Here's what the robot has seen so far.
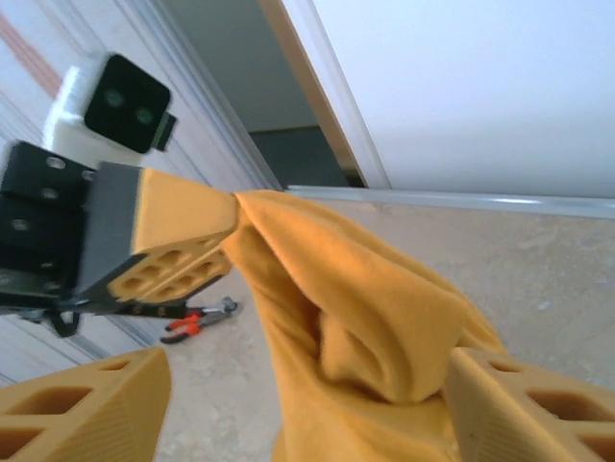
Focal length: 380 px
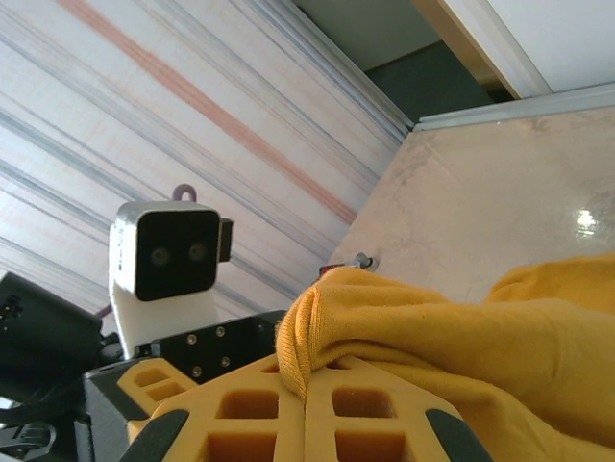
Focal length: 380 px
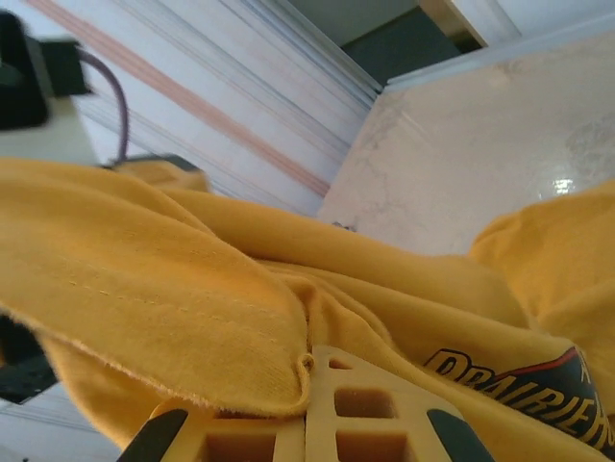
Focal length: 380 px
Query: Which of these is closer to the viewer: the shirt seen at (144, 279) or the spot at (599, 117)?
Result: Of the two, the shirt seen at (144, 279) and the spot at (599, 117), the one nearest the camera is the shirt seen at (144, 279).
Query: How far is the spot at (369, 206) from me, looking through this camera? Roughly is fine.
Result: The distance between the lens and the spot at (369, 206) is 65 cm.
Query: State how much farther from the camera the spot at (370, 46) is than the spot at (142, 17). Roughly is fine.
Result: Taking the spot at (142, 17) as the reference, the spot at (370, 46) is farther away by 245 cm.
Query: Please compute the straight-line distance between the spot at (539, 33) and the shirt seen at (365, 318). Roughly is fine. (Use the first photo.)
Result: The distance of the spot at (539, 33) from the shirt seen at (365, 318) is about 52 cm.
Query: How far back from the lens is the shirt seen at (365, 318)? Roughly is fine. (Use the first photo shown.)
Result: The range from the camera to the shirt seen at (365, 318) is 15 cm.
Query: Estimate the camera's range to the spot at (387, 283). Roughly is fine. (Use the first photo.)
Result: The camera sees the spot at (387, 283) at a depth of 14 cm.
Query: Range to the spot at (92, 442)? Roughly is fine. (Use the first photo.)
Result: The spot at (92, 442) lies at roughly 6 cm from the camera.
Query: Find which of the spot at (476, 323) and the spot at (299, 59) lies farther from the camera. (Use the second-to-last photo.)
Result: Of the pair the spot at (476, 323) and the spot at (299, 59), the one farther out is the spot at (299, 59).
